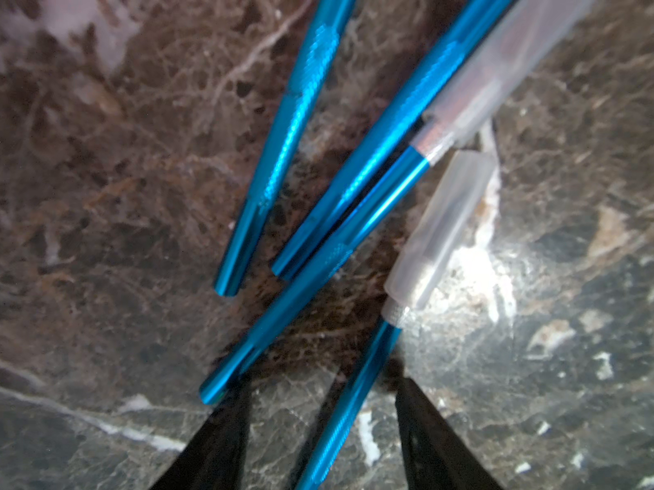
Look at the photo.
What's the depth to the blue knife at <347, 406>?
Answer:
9.4 cm
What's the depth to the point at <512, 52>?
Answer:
6.0 cm
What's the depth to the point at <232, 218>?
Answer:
7.9 cm
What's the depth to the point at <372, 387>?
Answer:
10.1 cm
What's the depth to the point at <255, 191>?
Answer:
7.0 cm
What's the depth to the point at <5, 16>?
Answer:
6.2 cm
